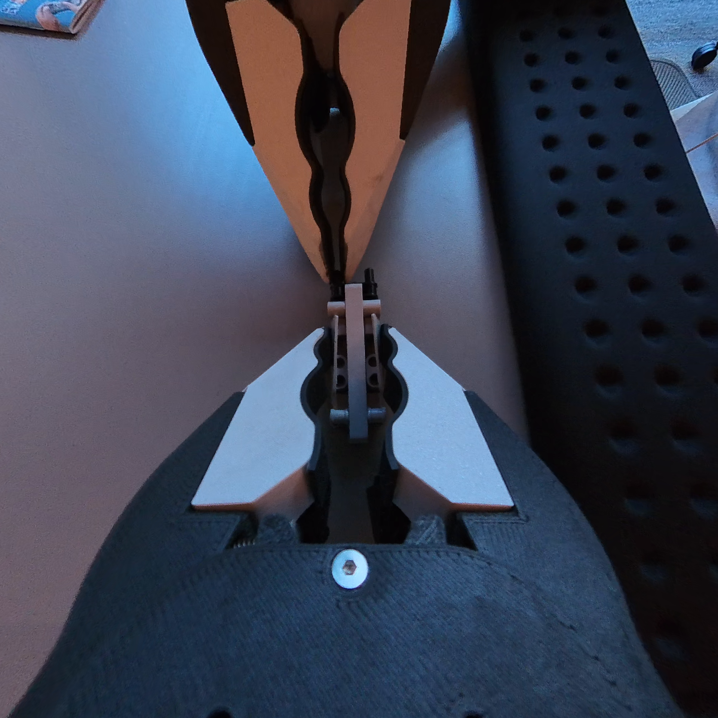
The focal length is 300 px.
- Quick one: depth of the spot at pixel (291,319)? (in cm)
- 15.8 centimeters.
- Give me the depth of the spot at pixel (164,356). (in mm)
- 154 millimeters or so.
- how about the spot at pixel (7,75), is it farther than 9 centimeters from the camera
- Yes
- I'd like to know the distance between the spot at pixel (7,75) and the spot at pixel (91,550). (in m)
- ~0.323 meters
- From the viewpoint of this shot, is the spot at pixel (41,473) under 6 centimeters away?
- No
